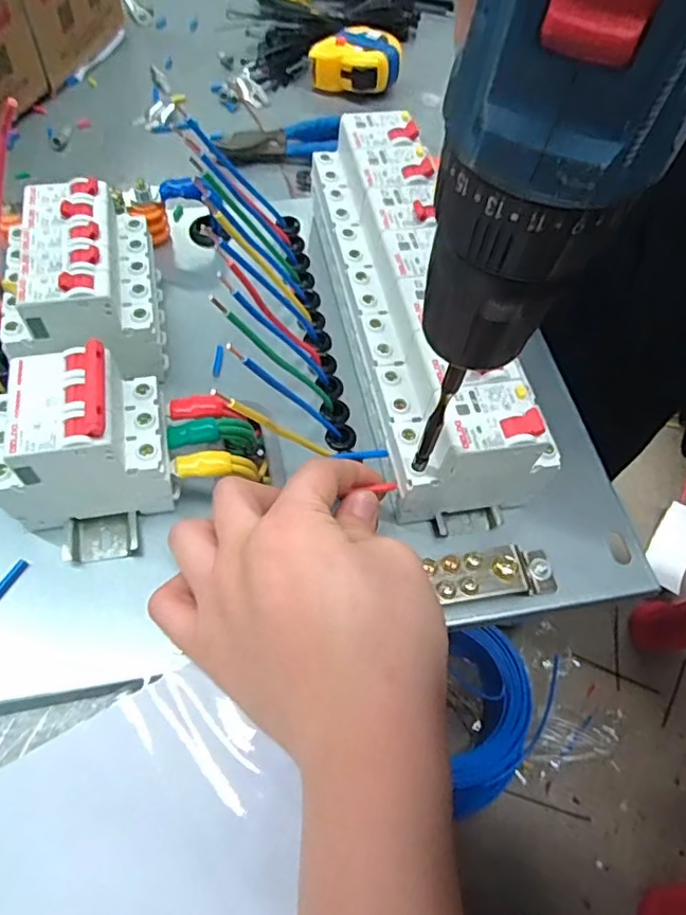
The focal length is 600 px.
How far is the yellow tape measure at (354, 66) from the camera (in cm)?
52.8
